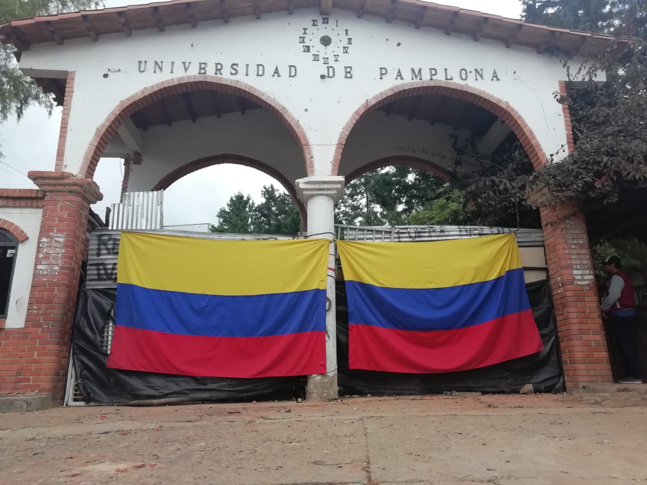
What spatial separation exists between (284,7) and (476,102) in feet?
11.0

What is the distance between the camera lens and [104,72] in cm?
704

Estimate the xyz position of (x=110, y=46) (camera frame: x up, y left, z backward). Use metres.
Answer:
(2.93, 3.18, -7.16)

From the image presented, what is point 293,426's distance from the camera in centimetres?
400

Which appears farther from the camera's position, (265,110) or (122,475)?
(265,110)

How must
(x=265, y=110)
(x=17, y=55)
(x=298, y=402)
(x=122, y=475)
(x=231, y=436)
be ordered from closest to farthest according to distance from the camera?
(x=122, y=475)
(x=231, y=436)
(x=298, y=402)
(x=17, y=55)
(x=265, y=110)

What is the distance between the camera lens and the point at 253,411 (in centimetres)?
510

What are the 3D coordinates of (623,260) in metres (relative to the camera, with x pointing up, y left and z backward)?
(-0.42, -6.83, -10.95)

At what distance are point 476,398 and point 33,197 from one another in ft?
20.9

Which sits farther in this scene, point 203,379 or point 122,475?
point 203,379

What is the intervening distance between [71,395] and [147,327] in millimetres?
1296

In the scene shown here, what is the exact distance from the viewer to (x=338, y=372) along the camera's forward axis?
21.4 feet

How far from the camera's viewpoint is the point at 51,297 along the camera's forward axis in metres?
6.06

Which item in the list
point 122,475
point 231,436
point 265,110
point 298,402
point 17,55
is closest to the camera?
point 122,475

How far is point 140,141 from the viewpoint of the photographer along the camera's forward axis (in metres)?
9.62

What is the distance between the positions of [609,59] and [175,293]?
19.7ft

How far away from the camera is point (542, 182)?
21.9ft

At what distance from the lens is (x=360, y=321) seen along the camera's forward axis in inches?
251

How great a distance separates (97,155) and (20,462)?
186 inches

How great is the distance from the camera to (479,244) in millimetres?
6902

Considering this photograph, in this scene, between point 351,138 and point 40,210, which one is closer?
point 40,210

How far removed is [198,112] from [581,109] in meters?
6.96

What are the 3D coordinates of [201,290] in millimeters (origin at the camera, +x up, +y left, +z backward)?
(-633, 1598, -6301)
